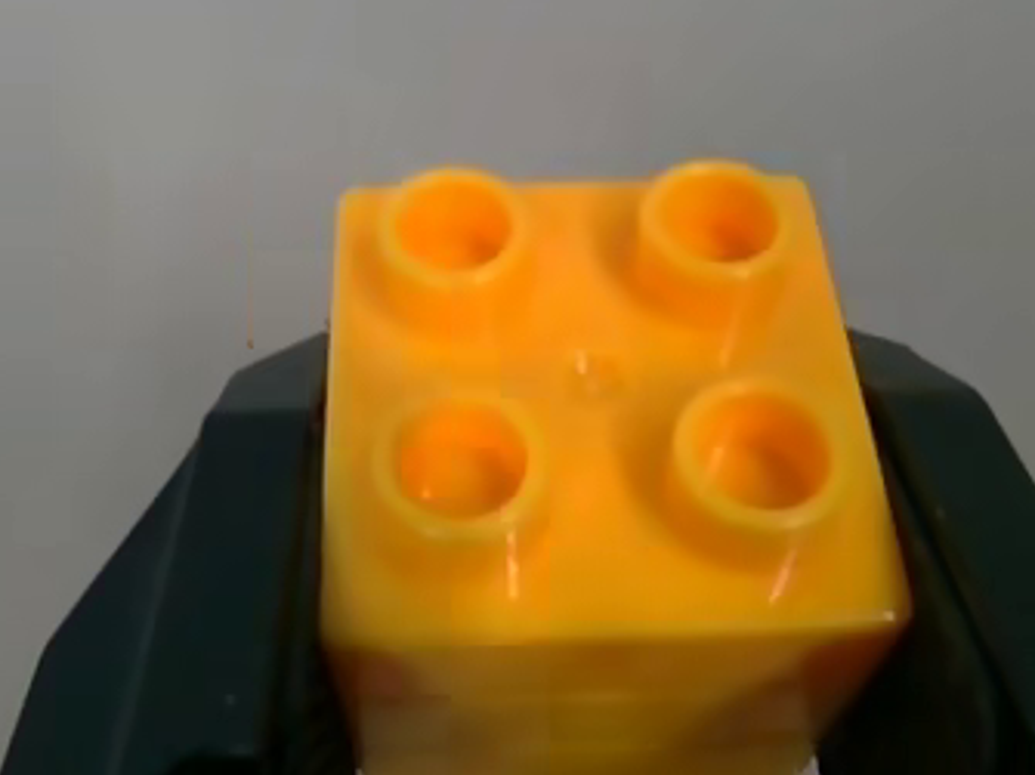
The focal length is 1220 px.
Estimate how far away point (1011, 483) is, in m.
0.07
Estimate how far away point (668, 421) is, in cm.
7.2
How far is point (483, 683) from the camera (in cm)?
7.0
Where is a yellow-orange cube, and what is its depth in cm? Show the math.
Pixel: (613, 575)
Edge pixels: (325, 501), (881, 483)
Size in the image = √((881 − 325)² + (501 − 483)²) = 556 px
True size ≈ 3.2 cm
Distance from the camera = focal length × true size ÷ size in the image = 1220 × 3.2 ÷ 556 = 7.0 cm
